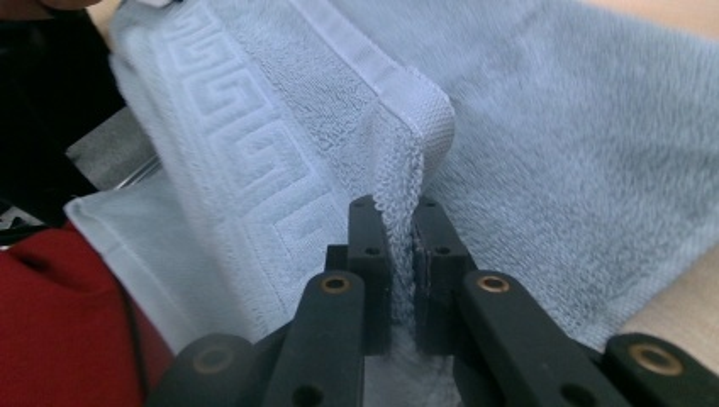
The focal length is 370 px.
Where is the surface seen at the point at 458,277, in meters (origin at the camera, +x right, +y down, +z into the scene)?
(0.021, 0.016, 0.077)

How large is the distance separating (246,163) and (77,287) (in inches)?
4.91

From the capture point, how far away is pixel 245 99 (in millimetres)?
189

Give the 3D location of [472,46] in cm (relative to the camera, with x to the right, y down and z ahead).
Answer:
(6.3, -8.7, 20.3)

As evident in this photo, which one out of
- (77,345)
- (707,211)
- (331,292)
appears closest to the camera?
(331,292)

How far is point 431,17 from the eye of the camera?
219mm

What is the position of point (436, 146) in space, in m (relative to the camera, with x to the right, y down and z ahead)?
(0.024, -0.018, 0.116)

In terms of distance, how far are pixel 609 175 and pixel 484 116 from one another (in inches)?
2.43

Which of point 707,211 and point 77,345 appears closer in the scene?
point 707,211

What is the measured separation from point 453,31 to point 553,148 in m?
0.091

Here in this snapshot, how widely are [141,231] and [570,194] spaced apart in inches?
8.88

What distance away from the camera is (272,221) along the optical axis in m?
0.157

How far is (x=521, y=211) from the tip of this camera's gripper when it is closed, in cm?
7.9

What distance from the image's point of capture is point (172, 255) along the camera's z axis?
20.4 centimetres

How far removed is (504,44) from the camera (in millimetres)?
197

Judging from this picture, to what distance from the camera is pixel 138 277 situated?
0.197 meters

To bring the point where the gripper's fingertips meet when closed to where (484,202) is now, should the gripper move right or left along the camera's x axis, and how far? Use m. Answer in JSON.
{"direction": "right", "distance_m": 0.048}

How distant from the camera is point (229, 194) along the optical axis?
167 millimetres

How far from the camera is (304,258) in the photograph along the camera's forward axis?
5.43 inches

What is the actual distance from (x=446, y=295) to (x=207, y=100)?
16.6 centimetres

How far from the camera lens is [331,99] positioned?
175mm

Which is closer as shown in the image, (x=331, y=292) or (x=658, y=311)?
(x=331, y=292)

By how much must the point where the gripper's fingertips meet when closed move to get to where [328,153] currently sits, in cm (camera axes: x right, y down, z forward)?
(-2.3, -2.9, 5.5)

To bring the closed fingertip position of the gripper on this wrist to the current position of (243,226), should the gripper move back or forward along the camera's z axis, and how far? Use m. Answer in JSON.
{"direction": "forward", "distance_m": 0.048}

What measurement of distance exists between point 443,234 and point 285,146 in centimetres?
10.9

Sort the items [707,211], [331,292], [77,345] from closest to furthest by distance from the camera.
[331,292]
[707,211]
[77,345]

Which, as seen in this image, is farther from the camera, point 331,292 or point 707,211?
point 707,211
